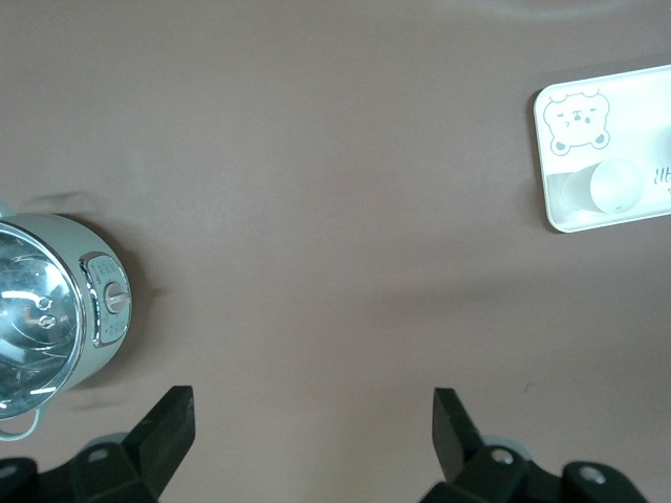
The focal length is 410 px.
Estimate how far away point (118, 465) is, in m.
0.100
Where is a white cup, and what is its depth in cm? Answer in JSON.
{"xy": [606, 188], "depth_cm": 53.9}
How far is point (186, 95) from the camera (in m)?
0.583
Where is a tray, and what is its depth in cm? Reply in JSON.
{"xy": [602, 126], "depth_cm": 61.1}
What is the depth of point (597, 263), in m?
0.633
